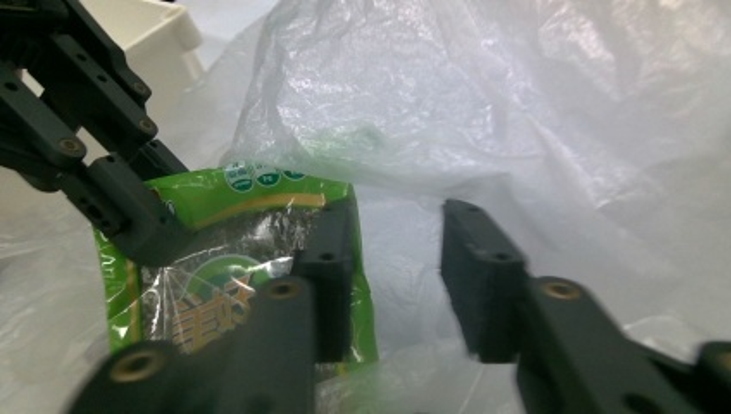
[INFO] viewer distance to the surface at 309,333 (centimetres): 5.7
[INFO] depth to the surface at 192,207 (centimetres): 13.3
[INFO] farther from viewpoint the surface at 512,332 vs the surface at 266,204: surface at 266,204
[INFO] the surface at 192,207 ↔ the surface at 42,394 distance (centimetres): 16.1
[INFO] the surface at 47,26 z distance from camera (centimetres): 13.9
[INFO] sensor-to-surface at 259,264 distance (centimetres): 12.2
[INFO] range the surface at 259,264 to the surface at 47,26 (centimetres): 12.1
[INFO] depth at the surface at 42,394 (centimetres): 19.8
